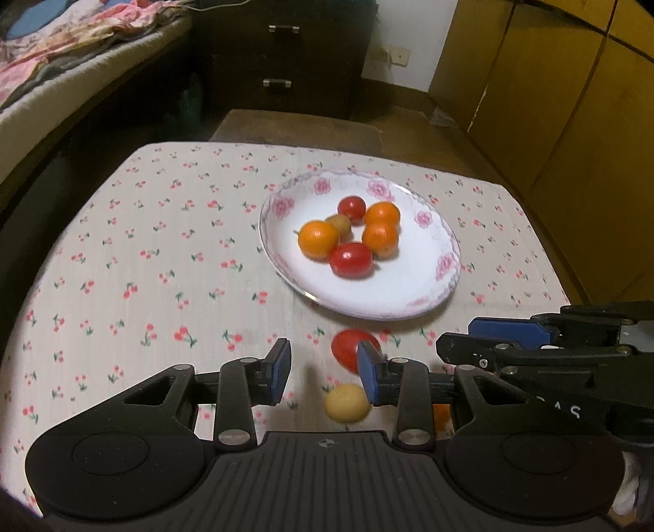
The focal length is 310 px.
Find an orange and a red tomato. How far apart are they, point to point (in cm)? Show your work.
Orange: pixel (319, 237), depth ≈ 25.8 cm
Red tomato: pixel (343, 344), depth ≈ 21.1 cm
Offset in the image plane ≈ 8.3 cm
Depth offset = 25.8 - 21.1 = 4.7 cm
Straight-line distance = √(offset in the image plane² + depth offset²) = √(8.3² + 4.7²) = 9.5 cm
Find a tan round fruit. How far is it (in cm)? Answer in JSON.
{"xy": [346, 403], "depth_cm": 18.6}
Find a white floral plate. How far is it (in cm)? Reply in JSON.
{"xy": [407, 285], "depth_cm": 27.5}
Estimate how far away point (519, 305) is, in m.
0.29
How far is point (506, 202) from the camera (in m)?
0.41
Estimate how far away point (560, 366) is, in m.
0.09
